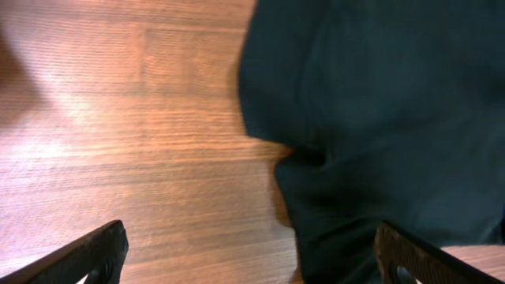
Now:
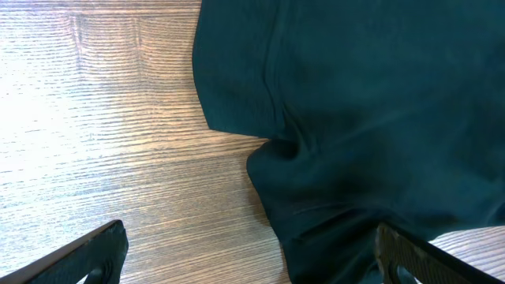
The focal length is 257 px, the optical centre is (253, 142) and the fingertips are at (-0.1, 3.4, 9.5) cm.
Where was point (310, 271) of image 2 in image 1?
[322, 272]
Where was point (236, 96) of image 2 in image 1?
[272, 108]
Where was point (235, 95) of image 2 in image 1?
[271, 106]
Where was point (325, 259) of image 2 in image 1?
[335, 262]
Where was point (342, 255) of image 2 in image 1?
[352, 259]
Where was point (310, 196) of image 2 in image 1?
[327, 203]
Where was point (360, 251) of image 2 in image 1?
[369, 255]
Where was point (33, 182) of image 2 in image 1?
[90, 171]
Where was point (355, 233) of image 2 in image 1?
[364, 240]
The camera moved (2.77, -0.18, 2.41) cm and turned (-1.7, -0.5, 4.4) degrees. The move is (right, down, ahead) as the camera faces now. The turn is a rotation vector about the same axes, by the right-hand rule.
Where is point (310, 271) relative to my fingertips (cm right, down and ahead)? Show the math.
In image 1: (322, 272)
Lens distortion: small
Corrected for the turn = (322, 272) rotated by (1.7, 0.5, -4.4) degrees = (333, 257)
Disparity in x = 333 - 310 = 23 px
Pixels from centre = 333 - 253 = 80 px
Depth = (focal length * move right - pixels from centre * move ahead) / disparity = (257 * 2.77 - 80 * 2.41) / 23 = (711.89 - 192.8) / 23 = 519.09 / 23 = 22.6 cm
Right of the camera = (x - centre x) * depth / focal length = (310 - 253) * 22.6 / 257 = 5.0 cm
Down from the camera = (y - centre y) * depth / focal length = (271 - 142) * 22.6 / 257 = 11.3 cm
Offset = (right, down, depth) - fingertips = (5.0, 11.3, 22.6) - (-0.1, 3.4, 9.5) = (5.1, 7.9, 13.1) cm
Between the fingers? no
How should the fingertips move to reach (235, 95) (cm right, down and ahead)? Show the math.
In image 1: (271, 106)
Lens distortion: small
Corrected for the turn = (271, 106) rotated by (1.7, 0.5, -4.4) degrees = (270, 97)
Disparity in x = 270 - 235 = 35 px
Pixels from centre = 270 - 253 = 17 px
Depth = (focal length * move right - pixels from centre * move ahead) / disparity = (257 * 2.77 - 17 * 2.41) / 35 = (711.89 - 40.97) / 35 = 670.92 / 35 = 19.2 cm
Right of the camera = (x - centre x) * depth / focal length = (235 - 253) * 19.2 / 257 = -1.3 cm
Down from the camera = (y - centre y) * depth / focal length = (95 - 142) * 19.2 / 257 = -3.5 cm
Offset = (right, down, depth) - fingertips = (-1.3, -3.5, 19.2) - (-0.1, 3.4, 9.5) = (-1.2, -6.9, 9.7) cm
Between the fingers? no
